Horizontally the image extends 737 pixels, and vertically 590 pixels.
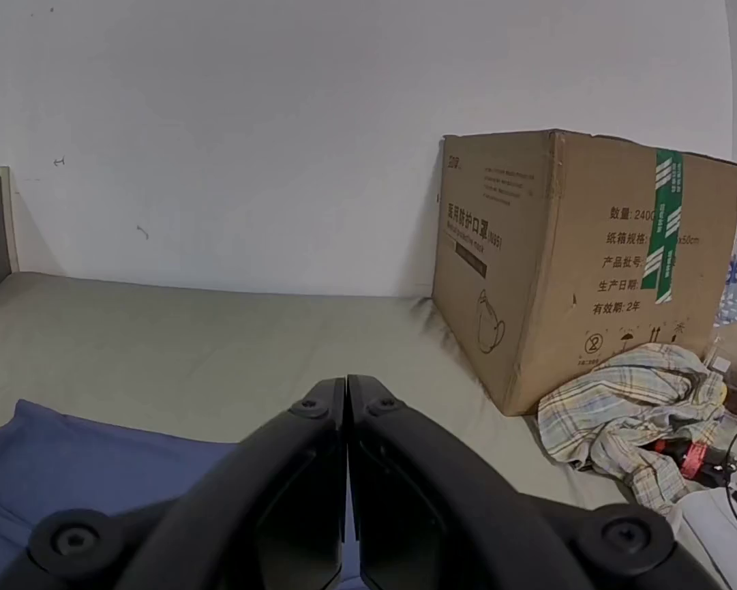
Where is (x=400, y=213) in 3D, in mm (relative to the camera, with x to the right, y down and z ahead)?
(96, -241, 1130)

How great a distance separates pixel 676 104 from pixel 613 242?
1.14 m

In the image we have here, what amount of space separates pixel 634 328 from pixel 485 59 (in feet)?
2.82

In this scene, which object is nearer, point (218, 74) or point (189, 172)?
point (218, 74)

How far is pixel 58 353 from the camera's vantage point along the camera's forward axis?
0.67 metres

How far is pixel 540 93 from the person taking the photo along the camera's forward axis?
102.5cm

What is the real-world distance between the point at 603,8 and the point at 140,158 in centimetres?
163.9

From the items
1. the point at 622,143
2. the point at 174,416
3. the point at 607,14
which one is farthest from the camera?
the point at 607,14

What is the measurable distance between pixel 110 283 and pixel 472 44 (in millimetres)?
1370

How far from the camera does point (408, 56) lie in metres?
0.96

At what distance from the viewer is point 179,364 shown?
73.6 centimetres

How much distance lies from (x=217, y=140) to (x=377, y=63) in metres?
0.52

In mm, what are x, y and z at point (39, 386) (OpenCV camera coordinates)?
(-610, 211, 556)

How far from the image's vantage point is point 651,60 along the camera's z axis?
99.7cm

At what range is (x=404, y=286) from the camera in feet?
4.00

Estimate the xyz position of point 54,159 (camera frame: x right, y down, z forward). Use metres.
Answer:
(-1.053, -0.393, 0.951)

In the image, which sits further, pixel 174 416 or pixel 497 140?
pixel 497 140

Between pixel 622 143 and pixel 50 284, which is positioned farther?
pixel 50 284

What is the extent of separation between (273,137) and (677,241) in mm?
1026

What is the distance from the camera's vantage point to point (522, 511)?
57 millimetres

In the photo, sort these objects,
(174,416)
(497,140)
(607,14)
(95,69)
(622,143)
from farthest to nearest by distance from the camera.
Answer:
1. (607,14)
2. (95,69)
3. (497,140)
4. (174,416)
5. (622,143)

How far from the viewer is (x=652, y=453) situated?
46.4 centimetres

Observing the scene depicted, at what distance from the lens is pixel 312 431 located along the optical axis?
8.4 cm
